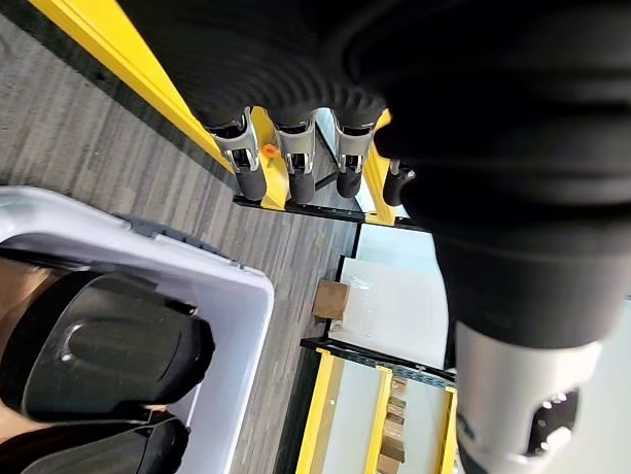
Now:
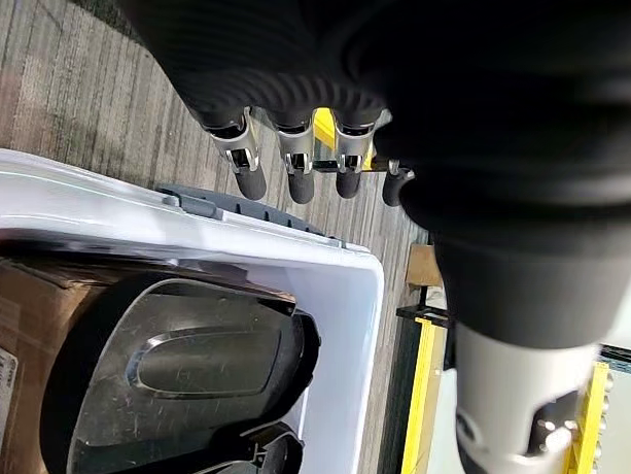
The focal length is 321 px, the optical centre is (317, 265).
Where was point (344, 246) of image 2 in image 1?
[242, 268]
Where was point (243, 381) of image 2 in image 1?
[145, 368]
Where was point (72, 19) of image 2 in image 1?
[21, 44]
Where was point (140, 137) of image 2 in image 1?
[66, 153]
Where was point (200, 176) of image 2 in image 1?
[119, 194]
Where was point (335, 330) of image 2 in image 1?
[229, 339]
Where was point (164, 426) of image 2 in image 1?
[78, 390]
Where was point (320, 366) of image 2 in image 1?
[212, 368]
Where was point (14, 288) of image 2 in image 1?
out of view
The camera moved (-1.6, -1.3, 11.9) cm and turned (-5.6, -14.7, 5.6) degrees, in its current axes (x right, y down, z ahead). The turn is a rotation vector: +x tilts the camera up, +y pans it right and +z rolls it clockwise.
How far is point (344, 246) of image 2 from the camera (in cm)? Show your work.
Same point in image 1: (242, 268)
Lens distortion: small
Without the rotation = (242, 268) rotated by (5.6, 14.7, -5.6) degrees = (325, 240)
Parallax in x = 325 - 344 = -19 px
Pixels from centre = 325 - 317 = 8 px
Depth = (focal length * move right - pixels from centre * move ahead) / parallax = (321 * (-1.6) - 8 * 11.9) / (-19) = (-513.6 - 95.2) / (-19) = -608.8 / (-19) = 32.0 cm
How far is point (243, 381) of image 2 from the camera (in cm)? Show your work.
Same point in image 1: (145, 368)
Lens distortion: small
Without the rotation = (145, 368) rotated by (5.6, 14.7, -5.6) degrees = (251, 337)
Parallax in y = 337 - 381 = -44 px
Pixels from centre = 337 - 265 = 72 px
Depth = (focal length * move down - pixels from centre * move ahead) / parallax = (321 * (-1.3) - 72 * 11.9) / (-44) = (-417.3 - 856.8) / (-44) = -1274.1 / (-44) = 29.0 cm
